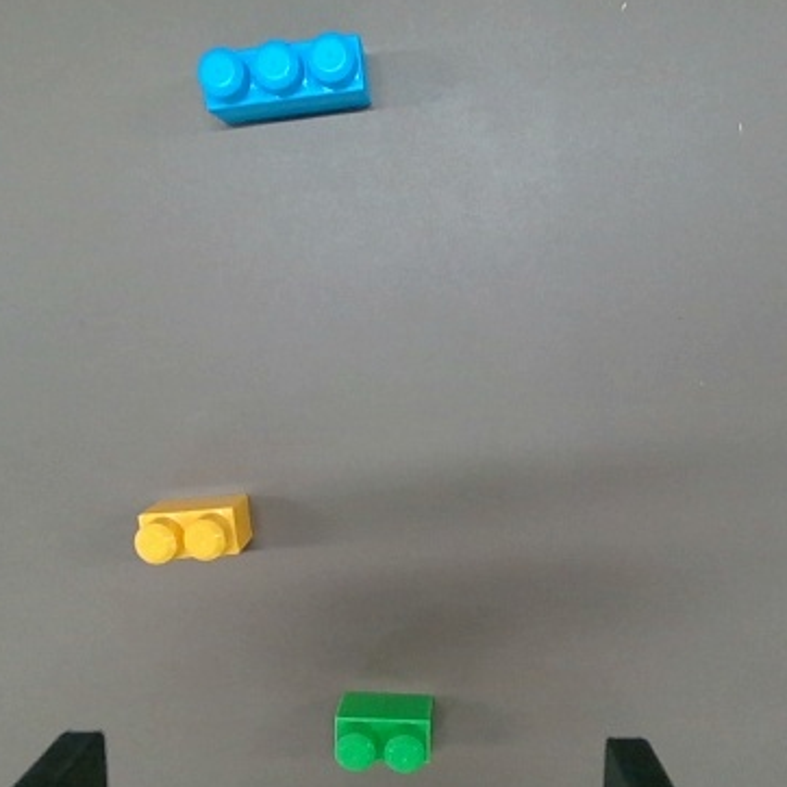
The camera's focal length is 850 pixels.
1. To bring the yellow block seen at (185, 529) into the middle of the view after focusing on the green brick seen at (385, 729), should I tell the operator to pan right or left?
Left.
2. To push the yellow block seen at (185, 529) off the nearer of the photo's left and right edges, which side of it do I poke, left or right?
Right.
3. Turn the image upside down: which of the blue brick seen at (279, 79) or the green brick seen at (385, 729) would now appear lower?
The blue brick.
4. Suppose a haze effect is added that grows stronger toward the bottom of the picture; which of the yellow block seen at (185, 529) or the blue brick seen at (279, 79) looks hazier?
The yellow block.
